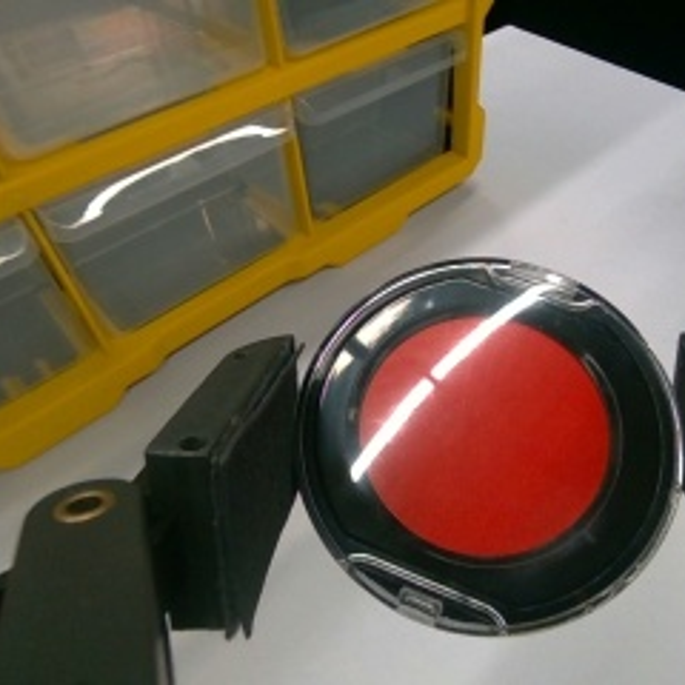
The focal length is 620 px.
1. In this picture, how far from the camera is the round red-centred disc? Roughly is fine.
Approximately 85 mm.
2. How wide should I open the fingers to get around the round red-centred disc? Roughly is fine.
Approximately 34 mm.
